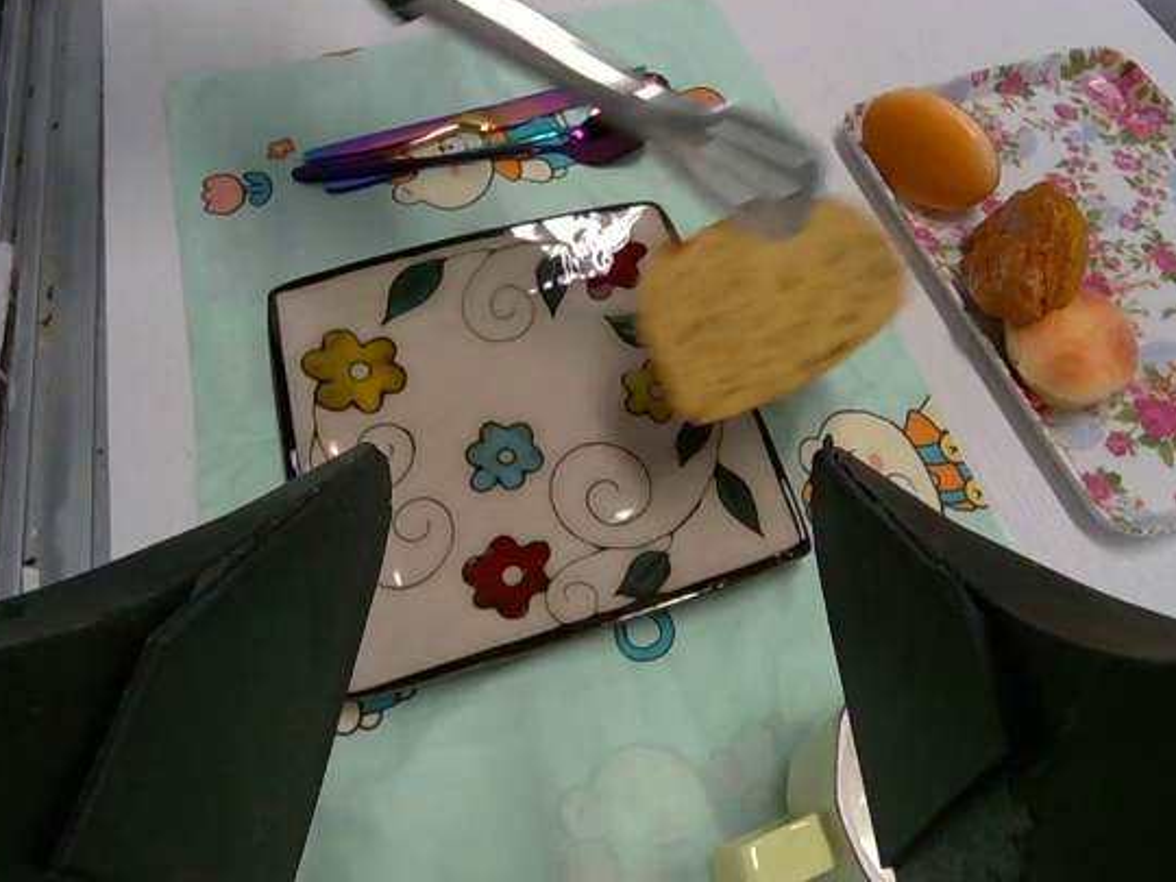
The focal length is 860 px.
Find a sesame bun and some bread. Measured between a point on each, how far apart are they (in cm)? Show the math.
Sesame bun: at (1079, 353), depth ≈ 40.6 cm
Bread: at (1024, 255), depth ≈ 42.1 cm
Gap in the image plane ≈ 5.3 cm
Depth gap = 42.1 - 40.6 = 1.5 cm
Straight-line distance = sqrt(gap in the image plane^2 + depth gap^2) = sqrt(5.3^2 + 1.5^2) = 5.5 cm
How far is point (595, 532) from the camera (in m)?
0.38
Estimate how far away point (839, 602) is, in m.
0.13
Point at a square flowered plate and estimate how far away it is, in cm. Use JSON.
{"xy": [560, 510], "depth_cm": 38.5}
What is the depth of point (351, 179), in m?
0.49
